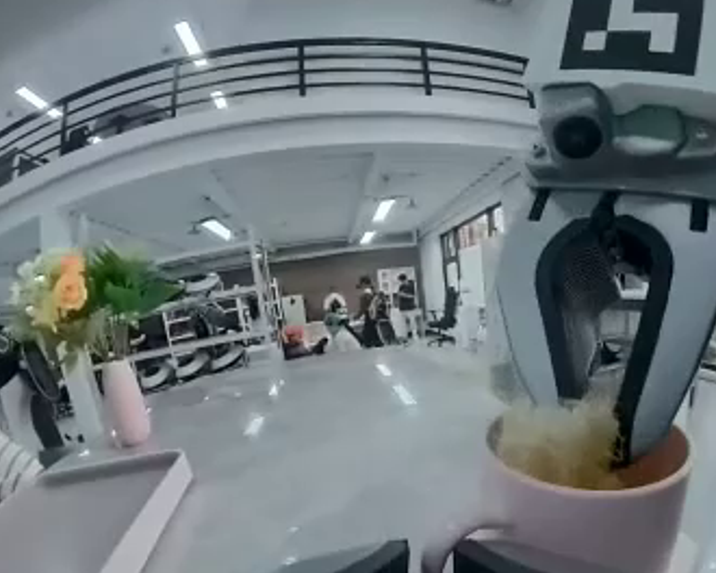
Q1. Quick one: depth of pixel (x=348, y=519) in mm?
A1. about 192 millimetres

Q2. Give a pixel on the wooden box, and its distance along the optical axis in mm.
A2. This photo doesn't show any wooden box.

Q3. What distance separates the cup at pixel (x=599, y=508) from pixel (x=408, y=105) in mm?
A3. about 3453 millimetres

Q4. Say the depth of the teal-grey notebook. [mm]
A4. No teal-grey notebook in view, so I can't say.

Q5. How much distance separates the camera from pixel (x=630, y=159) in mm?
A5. about 97 millimetres

